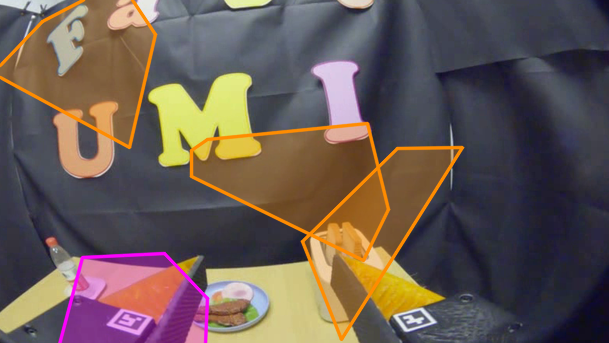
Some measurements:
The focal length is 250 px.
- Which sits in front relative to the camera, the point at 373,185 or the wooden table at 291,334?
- the wooden table at 291,334
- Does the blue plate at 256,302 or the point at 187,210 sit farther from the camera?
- the point at 187,210
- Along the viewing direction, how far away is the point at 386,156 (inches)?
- 32.6 inches
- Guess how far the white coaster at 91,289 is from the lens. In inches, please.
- 16.5 inches
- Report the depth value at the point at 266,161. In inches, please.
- 30.0 inches
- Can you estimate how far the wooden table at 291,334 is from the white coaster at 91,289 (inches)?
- 22.0 inches
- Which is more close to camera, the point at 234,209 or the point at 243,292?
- the point at 243,292
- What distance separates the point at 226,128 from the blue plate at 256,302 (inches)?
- 22.8 inches
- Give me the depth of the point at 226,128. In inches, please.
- 28.9 inches
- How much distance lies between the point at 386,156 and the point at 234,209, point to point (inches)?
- 21.2 inches
